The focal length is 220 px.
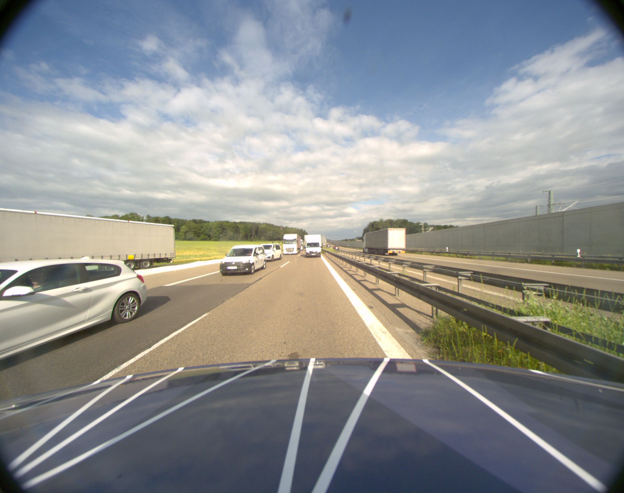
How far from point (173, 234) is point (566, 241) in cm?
3862

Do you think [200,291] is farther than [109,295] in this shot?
Yes

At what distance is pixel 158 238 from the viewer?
1999 centimetres

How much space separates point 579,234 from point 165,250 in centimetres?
3884

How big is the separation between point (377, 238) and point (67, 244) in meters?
35.1

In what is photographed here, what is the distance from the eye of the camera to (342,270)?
14.2 metres

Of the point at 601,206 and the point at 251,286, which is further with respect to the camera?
the point at 601,206

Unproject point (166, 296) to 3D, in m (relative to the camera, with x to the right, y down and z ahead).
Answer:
(-5.32, 1.74, 7.92)

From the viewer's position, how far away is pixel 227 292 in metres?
8.23

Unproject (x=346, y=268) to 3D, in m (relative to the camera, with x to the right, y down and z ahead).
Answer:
(2.36, 1.37, 15.56)

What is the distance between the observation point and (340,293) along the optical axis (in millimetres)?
7499

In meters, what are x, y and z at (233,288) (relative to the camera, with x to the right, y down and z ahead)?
(-3.32, 1.64, 9.16)

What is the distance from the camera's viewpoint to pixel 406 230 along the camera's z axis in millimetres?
29374

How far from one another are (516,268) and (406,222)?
14932mm

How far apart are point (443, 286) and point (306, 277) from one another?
615 cm

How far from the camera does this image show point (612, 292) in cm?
752

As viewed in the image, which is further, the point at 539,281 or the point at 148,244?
the point at 148,244

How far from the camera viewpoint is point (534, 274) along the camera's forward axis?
40.7ft

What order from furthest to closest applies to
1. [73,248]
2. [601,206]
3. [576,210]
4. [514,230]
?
[514,230], [576,210], [601,206], [73,248]

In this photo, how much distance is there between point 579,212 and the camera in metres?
20.5

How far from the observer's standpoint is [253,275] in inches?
503

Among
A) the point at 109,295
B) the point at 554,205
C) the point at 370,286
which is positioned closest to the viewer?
the point at 109,295

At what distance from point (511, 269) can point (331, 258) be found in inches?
629
